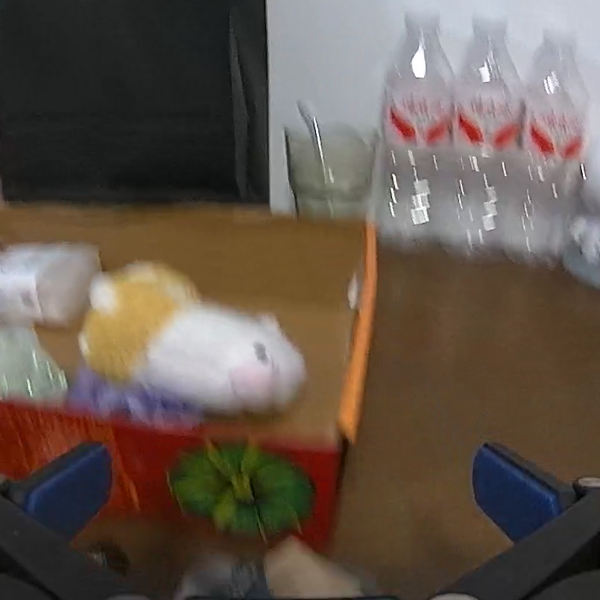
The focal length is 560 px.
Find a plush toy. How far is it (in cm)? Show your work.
Pixel: (150, 331)
Opposite edges: (91, 309), (305, 374)
Span in the image = √((305 - 91)² + (374 - 309)²) = 224 px
Physical span ≈ 11.5 cm
Distance = focal length × physical span / span in the image = 560 × 11.5 / 224 = 28.8 cm
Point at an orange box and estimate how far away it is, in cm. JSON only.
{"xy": [311, 273], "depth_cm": 40.6}
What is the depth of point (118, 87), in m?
0.432
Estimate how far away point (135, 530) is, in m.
0.232
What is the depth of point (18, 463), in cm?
22.8
